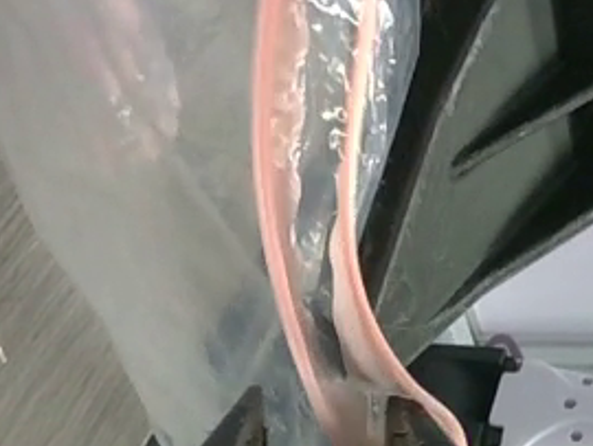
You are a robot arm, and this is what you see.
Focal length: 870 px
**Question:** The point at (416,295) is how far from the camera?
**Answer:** In this image, the depth of the point at (416,295) is roughly 14.7 cm.

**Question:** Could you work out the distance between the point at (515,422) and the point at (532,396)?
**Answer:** The 3D distance between the point at (515,422) and the point at (532,396) comes to 1.7 cm.

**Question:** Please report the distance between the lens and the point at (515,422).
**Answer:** The camera sees the point at (515,422) at a depth of 40.9 cm.

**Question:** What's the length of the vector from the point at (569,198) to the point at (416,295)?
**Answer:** The point at (569,198) and the point at (416,295) sit about 4.7 cm from each other.

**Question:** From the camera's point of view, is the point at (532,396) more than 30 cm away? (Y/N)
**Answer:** Y

